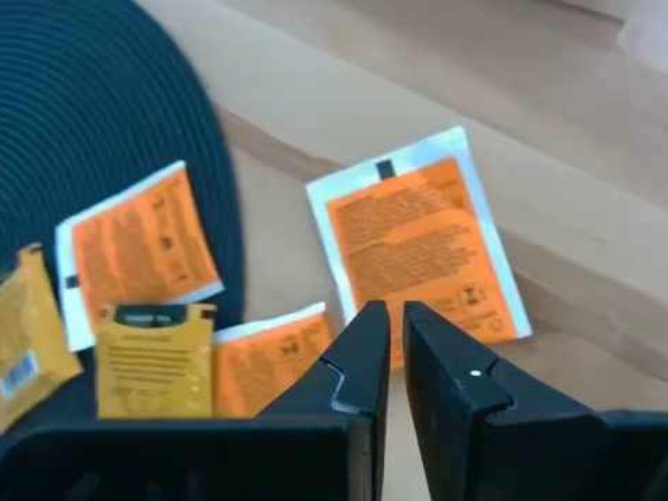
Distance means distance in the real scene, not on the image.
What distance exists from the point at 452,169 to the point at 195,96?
0.129 metres

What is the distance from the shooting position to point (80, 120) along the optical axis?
24.5 centimetres

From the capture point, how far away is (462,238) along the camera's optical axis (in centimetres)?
17.0

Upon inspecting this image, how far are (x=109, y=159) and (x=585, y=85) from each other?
220 millimetres

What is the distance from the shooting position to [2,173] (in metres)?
0.260

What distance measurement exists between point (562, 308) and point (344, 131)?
0.111m

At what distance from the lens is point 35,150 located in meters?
0.254

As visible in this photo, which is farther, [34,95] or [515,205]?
[34,95]

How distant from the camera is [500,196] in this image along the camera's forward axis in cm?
16.8

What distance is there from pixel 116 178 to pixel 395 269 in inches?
5.92

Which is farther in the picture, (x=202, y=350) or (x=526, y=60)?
(x=202, y=350)

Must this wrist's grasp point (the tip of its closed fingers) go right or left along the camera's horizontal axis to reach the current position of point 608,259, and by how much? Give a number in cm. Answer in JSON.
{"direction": "right", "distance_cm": 8.0}

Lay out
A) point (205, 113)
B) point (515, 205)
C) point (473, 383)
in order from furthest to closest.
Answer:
1. point (205, 113)
2. point (515, 205)
3. point (473, 383)

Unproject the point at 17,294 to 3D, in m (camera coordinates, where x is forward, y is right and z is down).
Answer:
(0.240, -0.162, 0.022)

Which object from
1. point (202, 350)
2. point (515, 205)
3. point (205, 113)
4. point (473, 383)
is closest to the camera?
point (473, 383)

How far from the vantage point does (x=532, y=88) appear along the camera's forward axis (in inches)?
6.62

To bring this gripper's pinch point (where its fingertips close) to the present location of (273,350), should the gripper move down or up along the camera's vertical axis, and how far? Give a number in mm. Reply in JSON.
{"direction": "down", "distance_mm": 23}

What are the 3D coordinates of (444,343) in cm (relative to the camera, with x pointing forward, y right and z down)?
(8.1, 2.0, 1.7)

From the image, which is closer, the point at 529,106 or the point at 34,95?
the point at 529,106

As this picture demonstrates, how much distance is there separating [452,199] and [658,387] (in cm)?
9.5

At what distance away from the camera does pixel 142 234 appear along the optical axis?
217 mm

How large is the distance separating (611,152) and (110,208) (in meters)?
0.222

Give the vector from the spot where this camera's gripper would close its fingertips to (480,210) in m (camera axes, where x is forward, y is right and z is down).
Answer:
(0.061, 0.039, -0.033)

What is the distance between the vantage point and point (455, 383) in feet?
0.222

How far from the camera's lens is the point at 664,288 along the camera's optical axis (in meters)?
0.146

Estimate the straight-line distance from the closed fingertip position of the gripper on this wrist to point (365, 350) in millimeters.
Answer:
33

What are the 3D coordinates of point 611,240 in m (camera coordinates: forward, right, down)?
(0.153, 0.098, -0.004)
